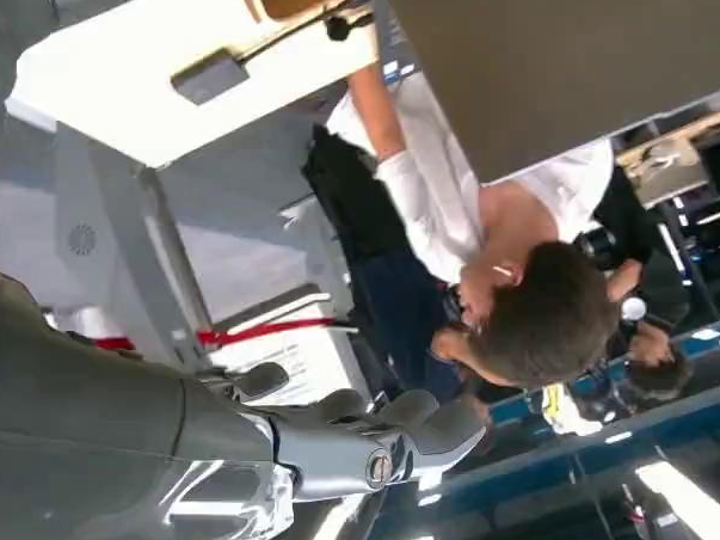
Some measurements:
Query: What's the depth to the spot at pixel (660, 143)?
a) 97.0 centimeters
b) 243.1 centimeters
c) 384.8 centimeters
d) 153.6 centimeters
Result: b
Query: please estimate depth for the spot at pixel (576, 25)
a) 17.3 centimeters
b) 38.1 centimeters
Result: b
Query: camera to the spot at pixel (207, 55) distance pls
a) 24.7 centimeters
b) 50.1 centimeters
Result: b
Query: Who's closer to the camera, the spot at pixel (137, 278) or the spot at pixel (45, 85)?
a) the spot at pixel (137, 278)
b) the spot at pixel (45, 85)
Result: b
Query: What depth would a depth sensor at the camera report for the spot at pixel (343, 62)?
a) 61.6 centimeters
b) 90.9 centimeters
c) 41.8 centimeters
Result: a
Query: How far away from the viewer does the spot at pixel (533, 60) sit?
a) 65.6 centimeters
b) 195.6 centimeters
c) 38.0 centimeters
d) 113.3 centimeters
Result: c
